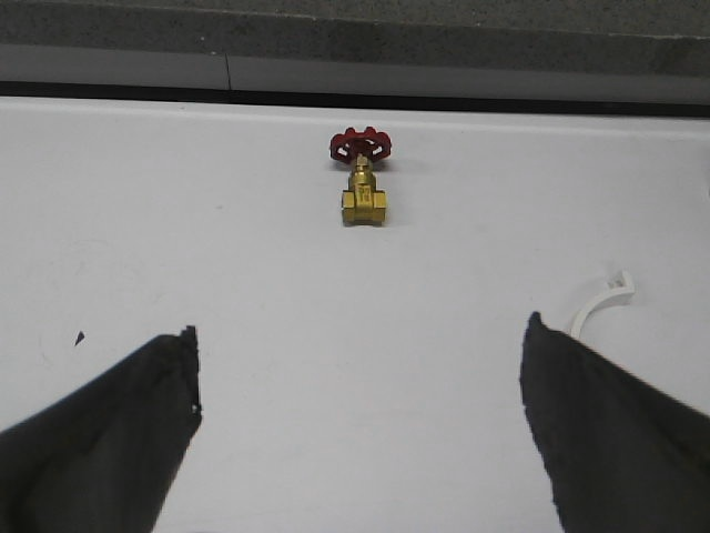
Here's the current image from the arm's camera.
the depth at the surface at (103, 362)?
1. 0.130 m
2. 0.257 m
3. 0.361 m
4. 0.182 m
3. 0.361 m

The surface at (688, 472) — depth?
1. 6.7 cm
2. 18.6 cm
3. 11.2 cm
1. 6.7 cm

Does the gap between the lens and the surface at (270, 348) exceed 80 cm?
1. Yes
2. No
2. No

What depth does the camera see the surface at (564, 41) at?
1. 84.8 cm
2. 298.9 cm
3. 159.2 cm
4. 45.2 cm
4. 45.2 cm

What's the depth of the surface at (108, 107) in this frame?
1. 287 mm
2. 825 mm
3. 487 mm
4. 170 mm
3. 487 mm

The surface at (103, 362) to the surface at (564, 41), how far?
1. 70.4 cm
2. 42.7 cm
2. 42.7 cm

